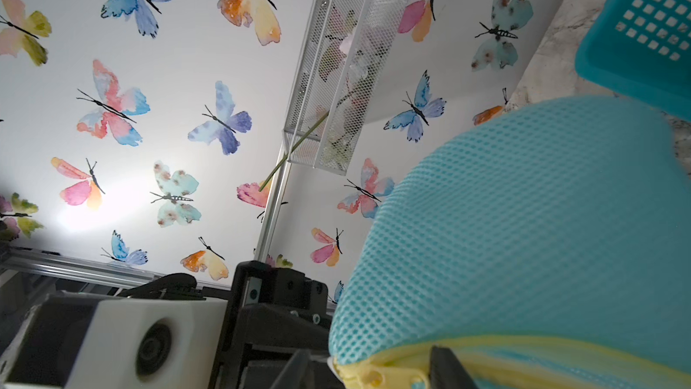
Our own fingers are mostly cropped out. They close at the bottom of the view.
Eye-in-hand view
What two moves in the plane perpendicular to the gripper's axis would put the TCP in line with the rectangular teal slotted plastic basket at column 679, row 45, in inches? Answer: right by 12.7 in / up by 3.5 in
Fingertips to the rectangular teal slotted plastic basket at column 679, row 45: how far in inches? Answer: 17.1 in
